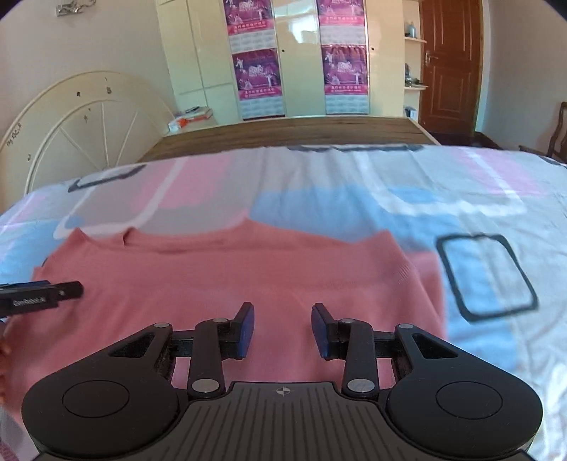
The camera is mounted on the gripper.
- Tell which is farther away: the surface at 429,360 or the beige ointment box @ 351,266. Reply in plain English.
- I can't find the beige ointment box in this picture.
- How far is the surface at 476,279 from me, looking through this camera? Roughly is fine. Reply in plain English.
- Maybe 201 mm.
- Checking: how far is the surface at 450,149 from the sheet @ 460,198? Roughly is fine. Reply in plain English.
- It comes to 179 mm.
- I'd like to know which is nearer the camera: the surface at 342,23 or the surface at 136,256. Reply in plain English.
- The surface at 136,256 is closer.
